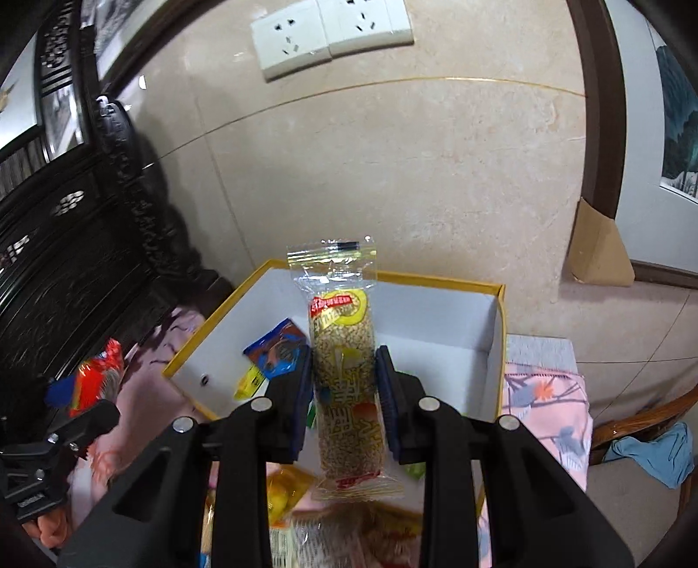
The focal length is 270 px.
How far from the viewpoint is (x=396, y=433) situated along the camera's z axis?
72 mm

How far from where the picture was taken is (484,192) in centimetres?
24.4

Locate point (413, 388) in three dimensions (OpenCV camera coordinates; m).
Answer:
(0.024, 0.037, 0.090)

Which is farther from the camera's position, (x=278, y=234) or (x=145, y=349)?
(x=145, y=349)

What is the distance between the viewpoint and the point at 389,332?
1.226 ft

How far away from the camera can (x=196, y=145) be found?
323 mm

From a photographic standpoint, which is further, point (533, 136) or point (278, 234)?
point (278, 234)

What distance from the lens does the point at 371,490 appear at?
0.326 feet

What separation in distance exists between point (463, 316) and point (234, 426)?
0.938ft

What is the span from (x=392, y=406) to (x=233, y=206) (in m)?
0.392

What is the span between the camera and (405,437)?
0.069 m

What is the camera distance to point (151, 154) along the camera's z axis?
0.359 metres

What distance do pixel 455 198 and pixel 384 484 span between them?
267 millimetres

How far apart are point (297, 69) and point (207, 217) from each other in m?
0.297

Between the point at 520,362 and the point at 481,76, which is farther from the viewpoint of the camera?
the point at 520,362

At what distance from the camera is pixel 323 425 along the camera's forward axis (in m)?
0.108

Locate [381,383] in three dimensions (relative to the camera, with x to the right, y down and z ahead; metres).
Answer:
(0.014, 0.039, 0.101)

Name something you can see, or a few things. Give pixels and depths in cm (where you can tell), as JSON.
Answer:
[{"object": "clear grain bar", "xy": [344, 372]}, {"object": "blue packet", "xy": [274, 349], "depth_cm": 34.8}]
